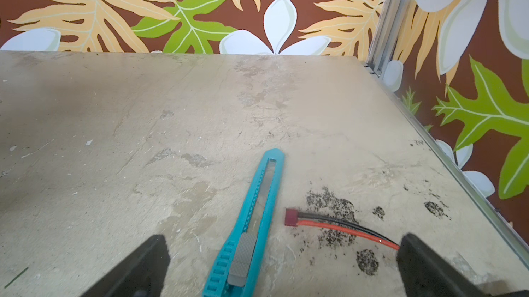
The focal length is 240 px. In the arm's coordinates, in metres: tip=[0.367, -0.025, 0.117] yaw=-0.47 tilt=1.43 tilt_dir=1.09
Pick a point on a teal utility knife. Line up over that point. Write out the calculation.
Teal utility knife: at (252, 224)
Going straight down, the gripper lands: below the picture
Error right in the picture: about -0.019 m
Error up in the picture: about 0.069 m
Picture right, in the arm's axes = (cos(yaw), sin(yaw)) = (cos(-0.47), sin(-0.47)) = (0.892, -0.453)
Picture up, in the arm's axes = (-sin(yaw), cos(yaw)) = (0.453, 0.892)
Move = error right * picture right + error up * picture up = -0.019 * (0.892, -0.453) + 0.069 * (0.453, 0.892) = (0.014, 0.070) m
Target = tip + move = (0.367, -0.025) + (0.014, 0.070) = (0.381, 0.045) m
Length of the move = sqrt(0.014^2 + 0.070^2) = 0.071 m
Lined up before moving (within 0.02 m)? 0.071 >= 0.02, so no
